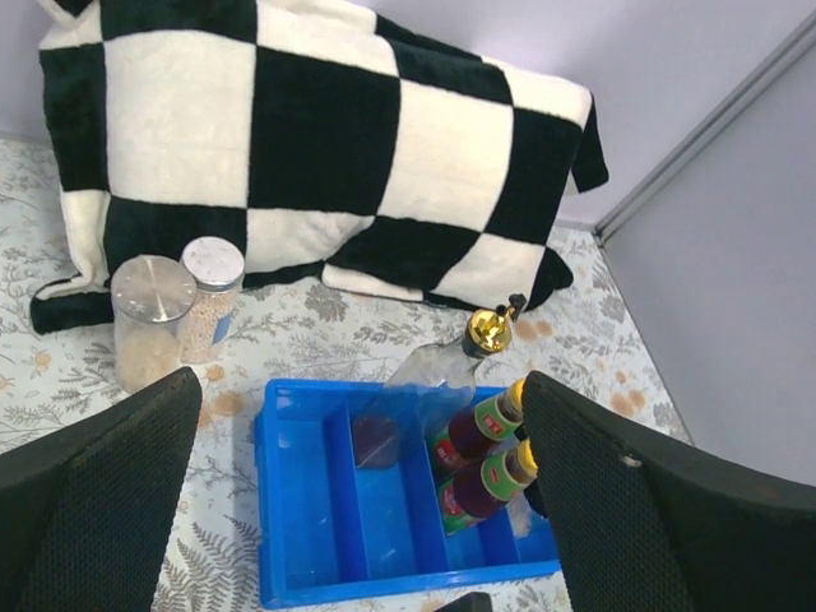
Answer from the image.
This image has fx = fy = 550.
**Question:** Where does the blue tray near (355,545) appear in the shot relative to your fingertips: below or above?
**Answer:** below

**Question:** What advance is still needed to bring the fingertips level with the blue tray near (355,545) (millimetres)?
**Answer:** 81 mm

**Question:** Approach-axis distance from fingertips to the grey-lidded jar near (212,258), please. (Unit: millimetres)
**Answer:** 282 mm

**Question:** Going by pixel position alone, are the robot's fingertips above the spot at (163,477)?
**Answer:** yes

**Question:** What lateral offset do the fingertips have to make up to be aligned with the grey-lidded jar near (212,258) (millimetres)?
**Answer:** left by 145 mm

